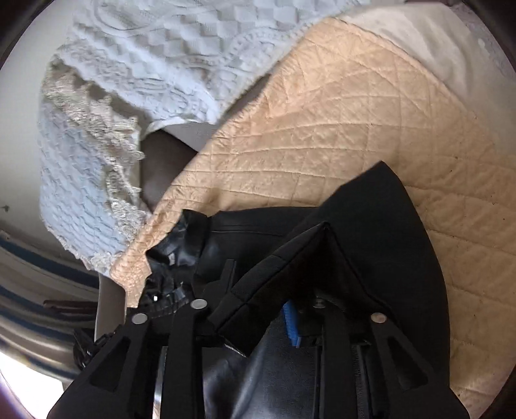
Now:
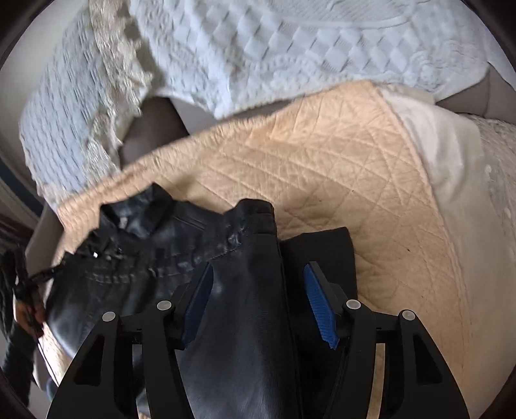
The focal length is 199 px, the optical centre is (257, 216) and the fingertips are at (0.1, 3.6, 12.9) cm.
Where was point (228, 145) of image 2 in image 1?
[237, 143]
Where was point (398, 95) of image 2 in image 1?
[360, 14]
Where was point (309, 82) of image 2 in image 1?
[276, 47]
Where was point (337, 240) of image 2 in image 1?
[379, 179]
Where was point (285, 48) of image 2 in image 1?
[235, 31]
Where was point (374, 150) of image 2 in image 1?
[370, 74]
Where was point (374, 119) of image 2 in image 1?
[353, 47]
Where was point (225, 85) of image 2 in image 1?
[203, 90]
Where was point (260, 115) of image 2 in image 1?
[250, 101]
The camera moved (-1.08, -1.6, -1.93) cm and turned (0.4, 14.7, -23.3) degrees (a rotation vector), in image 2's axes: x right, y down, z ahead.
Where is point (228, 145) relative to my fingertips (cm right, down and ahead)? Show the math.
Same point in image 1: (237, 143)
Lens distortion: small
With the camera's turn undone = (237, 143) rotated by (-0.4, -14.7, 23.3) degrees = (217, 129)
Shift in y = 129 - 145 = -16 px
Pixels from centre = 129 - 216 = -87 px
Depth = (focal length * move down - pixels from centre * move ahead) / shift = (199 * (-1.6) - (-87) * (-1.93)) / (-16) = (-318.4 - 167.91) / (-16) = -486.31 / (-16) = 30.4 cm
Right of the camera ~ -4.6 cm
Down from the camera ~ -11.4 cm
From the fingertips = (right, down, depth) - fingertips = (-4.6, -11.4, 30.4) - (0.1, 3.6, 12.9) = (-4.7, -15.0, 17.5) cm
If I closed now, would that point be between the fingertips? no
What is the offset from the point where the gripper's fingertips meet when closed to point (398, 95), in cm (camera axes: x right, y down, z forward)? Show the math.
Same point in image 1: (360, 14)
Lens distortion: too large to triangulate
Depth ~ 15.8 cm
Right of the camera ~ 16.8 cm
Down from the camera ~ -14.4 cm
From the fingertips = (right, down, depth) - fingertips = (16.8, -14.4, 15.8) - (0.1, 3.6, 12.9) = (16.7, -18.0, 2.9) cm
If I closed now, would that point be between the fingertips? no
